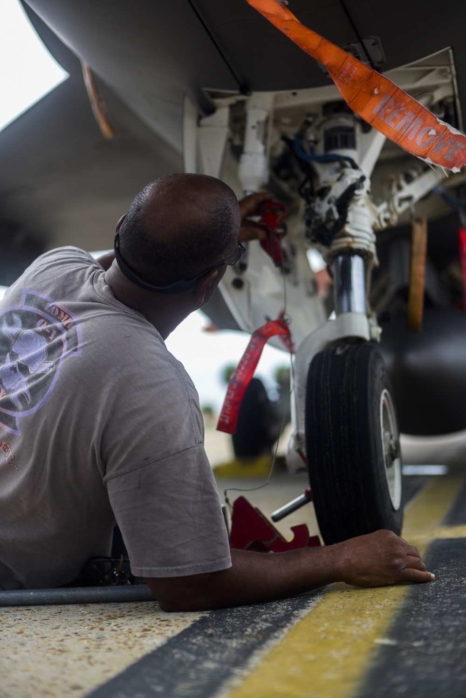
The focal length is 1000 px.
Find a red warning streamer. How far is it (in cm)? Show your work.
Position in the image: (248, 371)
Edges: (217, 430), (280, 318)
Size in pixels = √((280 − 217)² + (430 − 318)²) = 129 px
Real size ≈ 27.5 cm
Distance = focal length × real size ÷ size in pixels = 1000 × 27.5 ÷ 129 = 213.2 cm
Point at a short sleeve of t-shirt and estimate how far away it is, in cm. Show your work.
Position in the image: (171, 516)
Edges: (154, 462), (190, 574)
Size in pixels = √((190 − 154)² + (574 − 462)²) = 118 px
Real size ≈ 18.8 cm
Distance = focal length × real size ÷ size in pixels = 1000 × 18.8 ÷ 118 = 159.3 cm
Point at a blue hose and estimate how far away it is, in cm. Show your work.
Position in the image: (317, 157)
Edges: (294, 148), (352, 164)
Size in pixels = √((352 − 294)² + (164 − 148)²) = 60 px
Real size ≈ 13.3 cm
Distance = focal length × real size ÷ size in pixels = 1000 × 13.3 ÷ 60 = 221.7 cm
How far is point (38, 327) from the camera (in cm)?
176.0
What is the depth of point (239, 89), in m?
2.139
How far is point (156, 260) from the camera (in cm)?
166.7
